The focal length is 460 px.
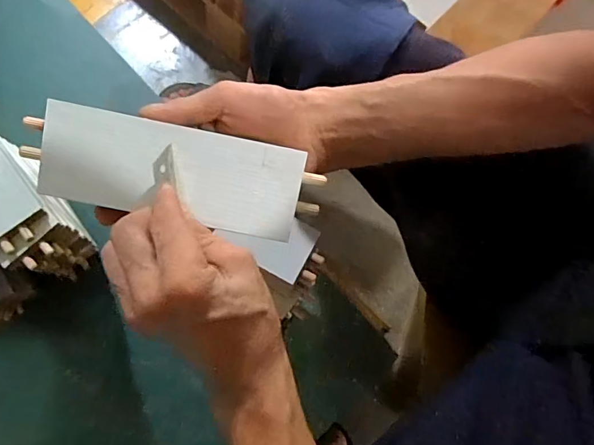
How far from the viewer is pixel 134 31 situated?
898mm

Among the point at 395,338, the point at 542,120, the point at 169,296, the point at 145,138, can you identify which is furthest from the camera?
the point at 395,338

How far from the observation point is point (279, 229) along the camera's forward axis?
0.317m

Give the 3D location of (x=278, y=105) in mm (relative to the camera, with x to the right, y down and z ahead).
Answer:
(-13, -79, 309)

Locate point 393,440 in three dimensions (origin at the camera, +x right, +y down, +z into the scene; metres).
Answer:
(0.083, 0.189, 0.403)

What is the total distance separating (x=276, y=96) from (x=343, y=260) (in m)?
0.501

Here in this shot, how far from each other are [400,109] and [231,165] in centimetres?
12.5

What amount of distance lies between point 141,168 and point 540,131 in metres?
0.283

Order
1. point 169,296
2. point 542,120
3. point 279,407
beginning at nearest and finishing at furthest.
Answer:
1. point 169,296
2. point 279,407
3. point 542,120

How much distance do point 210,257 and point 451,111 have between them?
195 millimetres

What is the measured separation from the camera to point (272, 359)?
0.269 m

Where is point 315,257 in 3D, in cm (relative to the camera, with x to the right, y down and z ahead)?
(1.9, 3.7, 48.2)

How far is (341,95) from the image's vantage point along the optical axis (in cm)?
32.8

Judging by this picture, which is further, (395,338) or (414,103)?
(395,338)

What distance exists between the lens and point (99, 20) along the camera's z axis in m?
0.885

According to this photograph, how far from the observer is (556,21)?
1150 millimetres

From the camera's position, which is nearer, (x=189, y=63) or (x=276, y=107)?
(x=276, y=107)

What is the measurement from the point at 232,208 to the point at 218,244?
1.54 inches

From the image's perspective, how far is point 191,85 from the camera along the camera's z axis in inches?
33.58

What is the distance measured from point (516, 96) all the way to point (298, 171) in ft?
0.515

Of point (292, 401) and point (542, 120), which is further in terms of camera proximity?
point (542, 120)

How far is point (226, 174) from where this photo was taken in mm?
309

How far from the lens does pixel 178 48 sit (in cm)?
88.8
